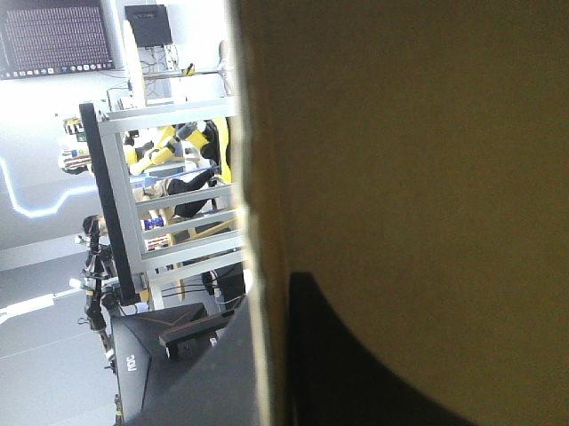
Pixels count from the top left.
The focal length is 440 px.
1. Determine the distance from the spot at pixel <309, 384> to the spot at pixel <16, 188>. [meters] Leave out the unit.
4.242
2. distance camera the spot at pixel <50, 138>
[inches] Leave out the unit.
147.7
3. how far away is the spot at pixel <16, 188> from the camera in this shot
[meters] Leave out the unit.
3.695
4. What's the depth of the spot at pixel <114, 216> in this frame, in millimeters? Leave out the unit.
1369
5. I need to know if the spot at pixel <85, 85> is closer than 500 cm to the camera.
yep
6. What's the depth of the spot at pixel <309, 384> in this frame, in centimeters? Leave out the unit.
6.9
